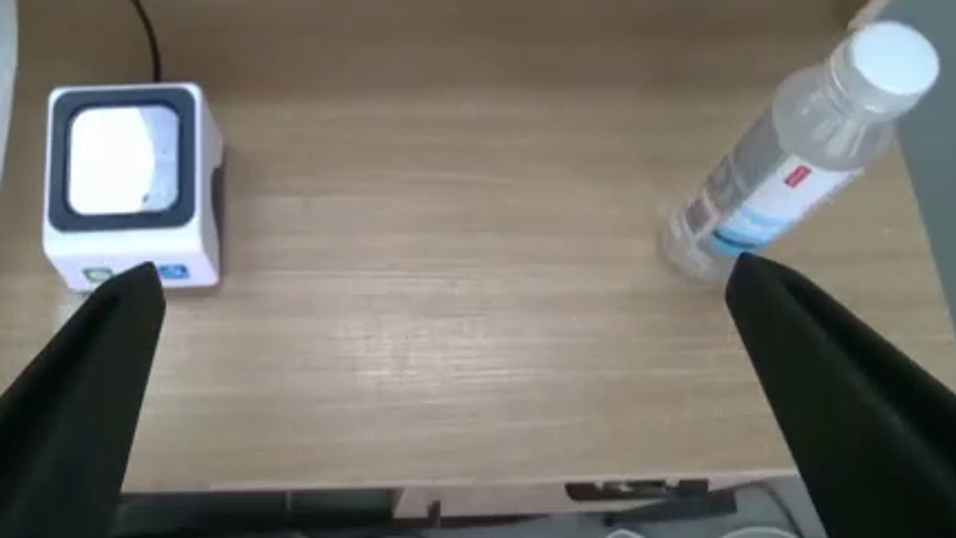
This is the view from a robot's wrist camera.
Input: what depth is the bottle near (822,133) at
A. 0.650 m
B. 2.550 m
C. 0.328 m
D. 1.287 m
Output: C
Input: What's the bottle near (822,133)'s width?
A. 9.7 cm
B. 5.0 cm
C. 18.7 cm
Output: B
